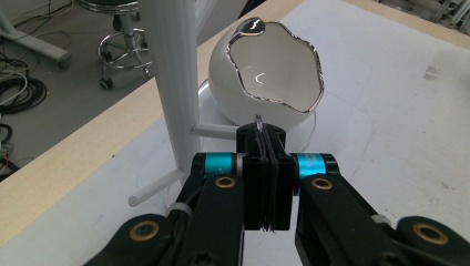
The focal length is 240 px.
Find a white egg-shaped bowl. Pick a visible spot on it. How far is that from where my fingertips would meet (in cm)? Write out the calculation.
Where the fingertips would meet: pixel (255, 149), depth ≈ 11.4 cm
White egg-shaped bowl: pixel (274, 78), depth ≈ 32.0 cm
Forward = object depth - fingertip depth = 32.0 - 11.4 = 20.6 cm
Right of the fingertips ≈ 4.2 cm
Down from the fingertips ≈ -8.1 cm
Total distance = sqrt(forward^2 + right^2 + down^2) = sqrt(20.6^2 + 4.2^2 + (-8.1)^2) = 22.5 cm
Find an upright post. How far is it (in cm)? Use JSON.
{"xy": [169, 72], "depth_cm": 10.5}
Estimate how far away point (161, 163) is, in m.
0.28
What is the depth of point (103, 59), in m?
1.22
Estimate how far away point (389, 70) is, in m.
0.43
